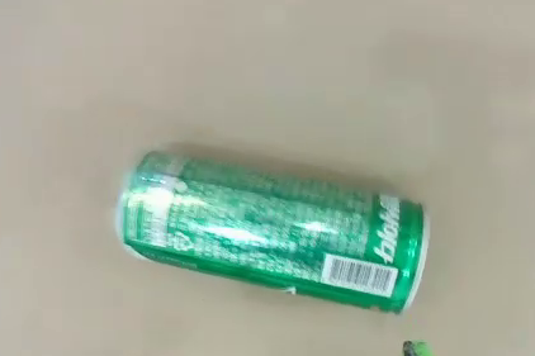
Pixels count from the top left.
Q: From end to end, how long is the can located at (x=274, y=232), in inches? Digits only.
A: 5.2
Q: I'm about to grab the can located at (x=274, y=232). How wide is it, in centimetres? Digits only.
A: 5.0
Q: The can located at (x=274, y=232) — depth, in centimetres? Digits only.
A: 18.4
